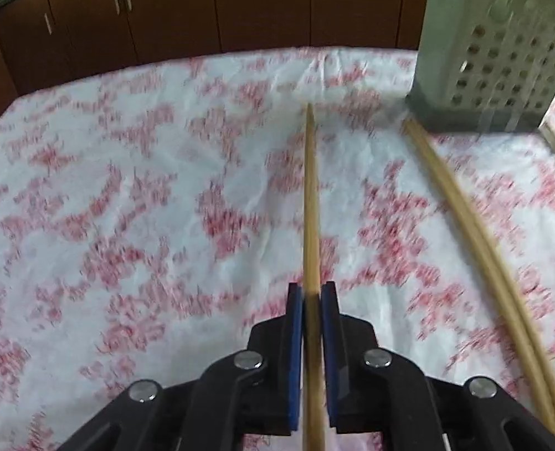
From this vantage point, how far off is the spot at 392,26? 118.9 cm
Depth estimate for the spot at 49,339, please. 14.9 cm
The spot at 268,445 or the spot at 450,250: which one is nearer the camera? the spot at 268,445
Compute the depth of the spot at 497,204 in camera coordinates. 18.7 cm
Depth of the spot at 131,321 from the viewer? 15.6 cm
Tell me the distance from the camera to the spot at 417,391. 6.1 cm
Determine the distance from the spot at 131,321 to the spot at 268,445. 8.8 cm
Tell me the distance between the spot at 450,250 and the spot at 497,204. 5.7 cm
